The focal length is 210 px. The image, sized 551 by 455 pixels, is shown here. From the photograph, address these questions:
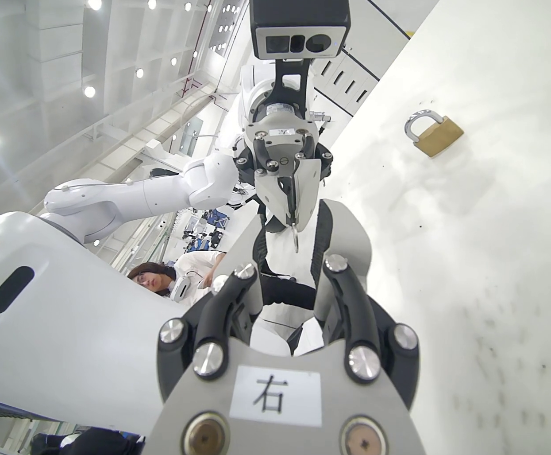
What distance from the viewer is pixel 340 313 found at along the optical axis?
7.3 centimetres

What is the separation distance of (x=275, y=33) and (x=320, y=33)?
3.1 cm

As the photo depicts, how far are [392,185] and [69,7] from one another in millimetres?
4402

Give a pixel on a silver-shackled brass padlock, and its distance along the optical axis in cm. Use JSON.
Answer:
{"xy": [434, 136], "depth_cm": 23.9}

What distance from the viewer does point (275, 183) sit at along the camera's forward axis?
168 mm

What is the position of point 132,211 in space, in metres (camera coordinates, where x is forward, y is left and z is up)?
(0.440, 0.306, 0.033)

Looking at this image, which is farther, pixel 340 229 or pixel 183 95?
pixel 183 95

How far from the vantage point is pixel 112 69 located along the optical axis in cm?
334.2

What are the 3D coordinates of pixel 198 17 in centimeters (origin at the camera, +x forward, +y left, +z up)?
(451.7, 186.1, 505.2)

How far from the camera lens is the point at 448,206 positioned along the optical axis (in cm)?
21.7

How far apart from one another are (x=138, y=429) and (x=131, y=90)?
18.333 feet

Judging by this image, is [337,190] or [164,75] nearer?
[337,190]

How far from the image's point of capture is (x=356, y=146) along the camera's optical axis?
1.476ft

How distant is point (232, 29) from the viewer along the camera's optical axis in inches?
180.20

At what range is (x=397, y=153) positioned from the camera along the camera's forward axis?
1.053 ft

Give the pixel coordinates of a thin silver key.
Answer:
(295, 241)

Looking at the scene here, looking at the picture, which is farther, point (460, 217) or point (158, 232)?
point (158, 232)

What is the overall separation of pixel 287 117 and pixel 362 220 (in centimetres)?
21.3

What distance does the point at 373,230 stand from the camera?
31.0 centimetres
